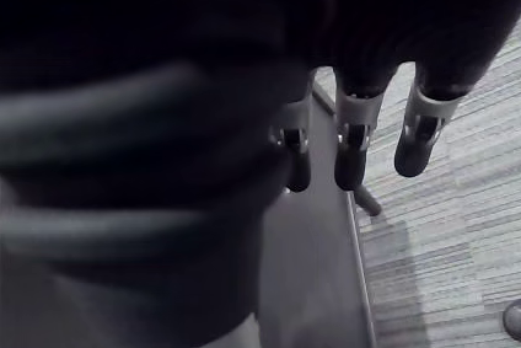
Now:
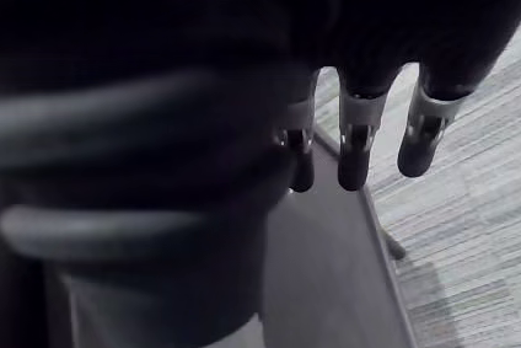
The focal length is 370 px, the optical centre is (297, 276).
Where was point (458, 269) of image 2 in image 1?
[428, 230]
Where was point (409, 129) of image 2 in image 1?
on the gripper
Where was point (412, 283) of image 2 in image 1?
[383, 239]
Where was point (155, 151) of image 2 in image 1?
on the gripper
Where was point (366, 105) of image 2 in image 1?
on the gripper
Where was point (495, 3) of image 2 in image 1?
on the gripper
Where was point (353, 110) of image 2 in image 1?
on the gripper
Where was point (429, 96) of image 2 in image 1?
on the gripper
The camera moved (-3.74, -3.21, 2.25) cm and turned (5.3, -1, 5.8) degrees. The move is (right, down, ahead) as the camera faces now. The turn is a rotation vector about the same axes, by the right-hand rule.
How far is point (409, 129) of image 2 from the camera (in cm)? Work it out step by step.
Same point in image 1: it moves with the camera, so can't triangulate
Depth by eye ≈ 14.8 cm
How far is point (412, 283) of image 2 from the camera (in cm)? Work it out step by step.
Same point in image 1: (383, 239)
Lens distortion: small
With the camera's turn undone = (383, 239) rotated by (-5.3, 1, -5.8) degrees = (387, 264)
Parallax in x = 387 - 412 = -25 px
Pixels from centre = 387 - 297 = 90 px
Depth = (focal length · move right - pixels from centre · move ahead) / parallax = (370 · (-3.74) - 90 · 2.25) / (-25) = (-1383.8 - 202.5) / (-25) = -1586.3 / (-25) = 63.5 cm
